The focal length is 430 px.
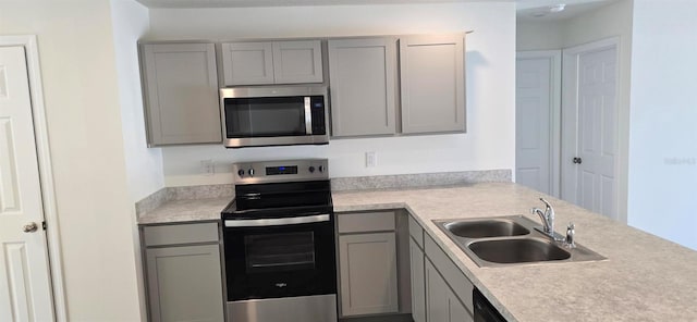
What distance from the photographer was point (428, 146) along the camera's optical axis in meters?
3.40

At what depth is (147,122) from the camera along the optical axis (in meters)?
2.92

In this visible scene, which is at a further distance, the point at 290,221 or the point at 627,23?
the point at 627,23

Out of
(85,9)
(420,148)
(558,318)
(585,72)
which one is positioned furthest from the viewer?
(585,72)

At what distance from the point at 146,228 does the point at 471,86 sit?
251 cm

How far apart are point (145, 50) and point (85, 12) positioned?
1.42 ft

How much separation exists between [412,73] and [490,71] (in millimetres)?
742

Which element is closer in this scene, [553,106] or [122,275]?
[122,275]

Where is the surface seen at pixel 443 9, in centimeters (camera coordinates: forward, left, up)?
(328, -72, 115)

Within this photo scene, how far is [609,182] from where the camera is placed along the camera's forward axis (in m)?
3.89

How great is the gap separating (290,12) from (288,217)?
1.52m

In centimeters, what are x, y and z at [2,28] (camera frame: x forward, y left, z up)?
(242, 193, 74)

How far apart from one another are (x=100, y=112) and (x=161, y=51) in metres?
0.59

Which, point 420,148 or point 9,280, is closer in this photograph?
point 9,280

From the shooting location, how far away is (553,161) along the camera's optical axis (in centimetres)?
463

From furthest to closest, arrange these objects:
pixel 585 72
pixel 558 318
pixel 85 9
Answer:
pixel 585 72 → pixel 85 9 → pixel 558 318

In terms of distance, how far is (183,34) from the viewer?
315 centimetres

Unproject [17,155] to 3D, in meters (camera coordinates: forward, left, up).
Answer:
(2.49, 1.89, 0.03)

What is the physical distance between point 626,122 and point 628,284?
2.74 m

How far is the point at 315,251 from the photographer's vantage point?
2.81 m

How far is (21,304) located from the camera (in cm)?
259

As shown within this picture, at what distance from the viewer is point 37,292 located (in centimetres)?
259

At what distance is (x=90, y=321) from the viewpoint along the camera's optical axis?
2678 millimetres
